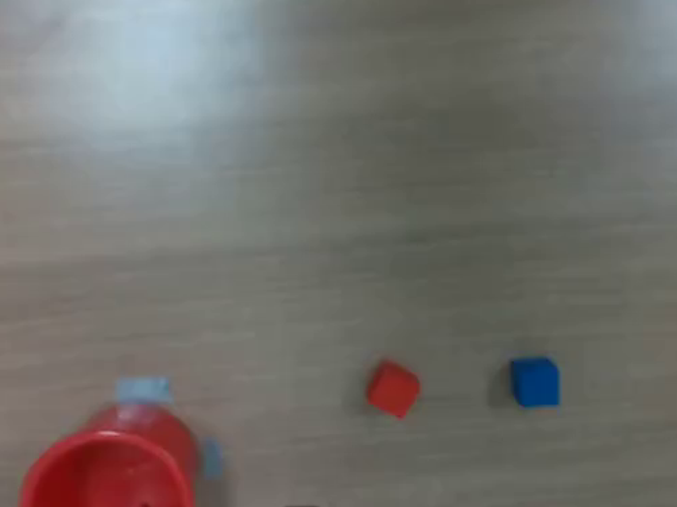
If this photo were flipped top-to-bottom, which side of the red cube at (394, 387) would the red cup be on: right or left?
left
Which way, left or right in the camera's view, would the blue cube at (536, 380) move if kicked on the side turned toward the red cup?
right
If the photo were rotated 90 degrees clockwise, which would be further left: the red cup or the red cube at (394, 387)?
the red cup
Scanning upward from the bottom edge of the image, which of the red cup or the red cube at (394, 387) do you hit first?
the red cup
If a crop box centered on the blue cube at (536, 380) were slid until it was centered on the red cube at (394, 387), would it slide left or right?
left
